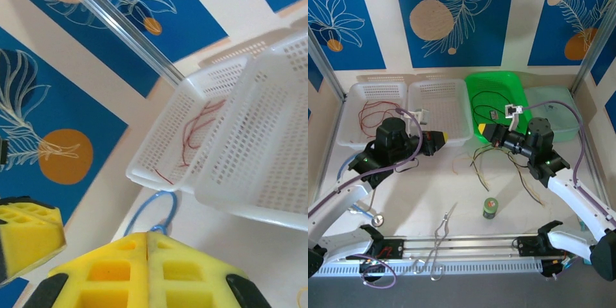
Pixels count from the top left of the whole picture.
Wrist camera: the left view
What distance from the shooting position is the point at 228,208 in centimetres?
35.4

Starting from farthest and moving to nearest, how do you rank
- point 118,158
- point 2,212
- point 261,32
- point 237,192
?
point 118,158, point 261,32, point 237,192, point 2,212

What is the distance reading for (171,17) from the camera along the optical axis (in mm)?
674

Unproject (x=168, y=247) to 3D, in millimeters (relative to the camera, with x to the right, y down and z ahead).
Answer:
(4, 29, 80)

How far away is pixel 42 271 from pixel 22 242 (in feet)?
2.157

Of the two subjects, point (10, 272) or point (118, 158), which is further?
point (118, 158)

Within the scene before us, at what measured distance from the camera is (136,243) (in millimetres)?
82

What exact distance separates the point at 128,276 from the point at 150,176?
1.991 feet

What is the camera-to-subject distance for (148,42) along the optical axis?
808 mm

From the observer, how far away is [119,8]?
2.435ft

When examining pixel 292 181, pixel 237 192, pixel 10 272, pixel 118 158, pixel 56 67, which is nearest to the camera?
pixel 10 272

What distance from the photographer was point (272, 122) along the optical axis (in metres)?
0.503

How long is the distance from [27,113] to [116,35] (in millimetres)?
360

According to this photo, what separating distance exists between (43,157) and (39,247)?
589mm

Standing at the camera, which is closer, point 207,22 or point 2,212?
point 2,212

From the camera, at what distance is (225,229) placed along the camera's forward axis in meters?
0.469

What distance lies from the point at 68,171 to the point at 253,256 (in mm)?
534

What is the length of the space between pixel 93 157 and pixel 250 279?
537mm

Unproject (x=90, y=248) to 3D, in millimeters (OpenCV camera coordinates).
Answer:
(-196, 290, 778)

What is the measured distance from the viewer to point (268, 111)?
0.504 meters

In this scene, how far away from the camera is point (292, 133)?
18.60 inches

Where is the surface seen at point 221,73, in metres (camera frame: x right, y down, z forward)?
(0.168, -0.202, 0.647)
